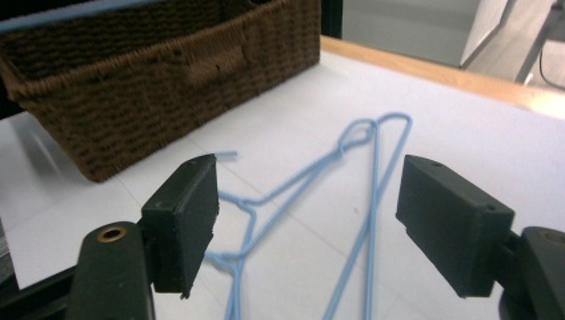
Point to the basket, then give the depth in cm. (133, 86), 29.3 centimeters
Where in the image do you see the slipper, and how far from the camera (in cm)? I'd need a view that shows the slipper, and this one doesn't.
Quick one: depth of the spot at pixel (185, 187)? Approx. 7.8 centimeters
